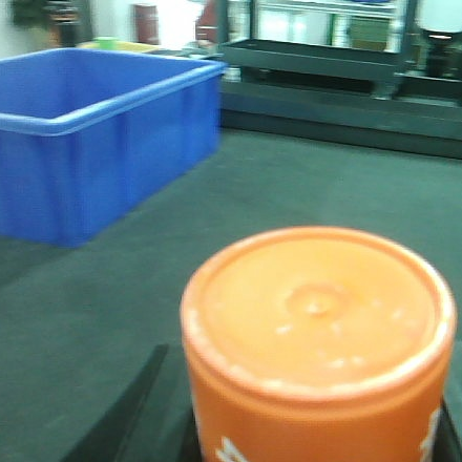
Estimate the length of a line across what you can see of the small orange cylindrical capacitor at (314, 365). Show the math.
Real span ≈ 4.2 cm
Opposite edges: (188, 365), (448, 365)
Span in the image = 448 − 188 = 260 px
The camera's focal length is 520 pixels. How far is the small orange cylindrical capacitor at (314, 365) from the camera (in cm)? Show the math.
Depth = focal length × real span / span in the image = 520 × 4.2 / 260 = 8.4 cm
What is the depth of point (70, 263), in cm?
65.9
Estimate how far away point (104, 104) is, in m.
0.68
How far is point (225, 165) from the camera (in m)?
1.01
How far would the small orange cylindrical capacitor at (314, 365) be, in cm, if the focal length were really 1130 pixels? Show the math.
Depth = focal length × real span / span in the image = 1130 × 4.2 / 260 = 18.3 cm
